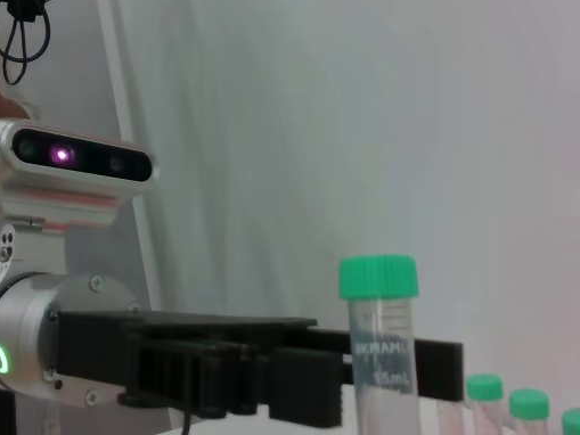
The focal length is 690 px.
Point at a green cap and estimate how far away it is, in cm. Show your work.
Pixel: (528, 403)
Edge pixels: (529, 390), (529, 419)
Apparent size = 419 - 390 = 29 px
Physical size ~ 1.7 cm
Distance from the camera = focal length * physical size / apparent size = 690 * 1.7 / 29 = 40.4 cm
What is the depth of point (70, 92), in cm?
183.3
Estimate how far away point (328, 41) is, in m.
0.86
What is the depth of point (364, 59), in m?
0.80
